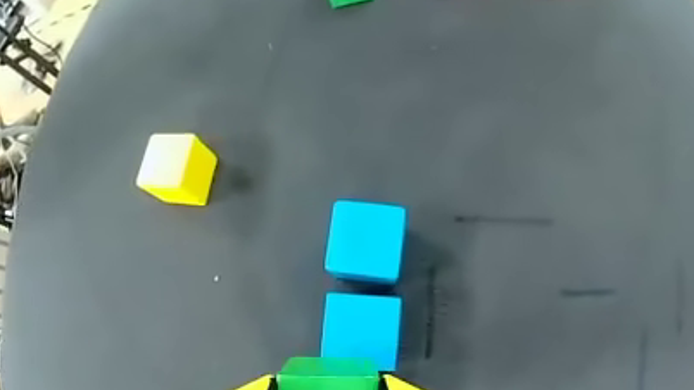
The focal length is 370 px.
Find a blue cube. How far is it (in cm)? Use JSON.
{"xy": [366, 230], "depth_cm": 14.9}
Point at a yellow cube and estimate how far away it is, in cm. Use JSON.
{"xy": [178, 164], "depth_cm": 16.8}
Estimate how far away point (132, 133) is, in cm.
21.5
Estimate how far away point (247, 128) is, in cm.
20.1
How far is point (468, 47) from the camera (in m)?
0.192
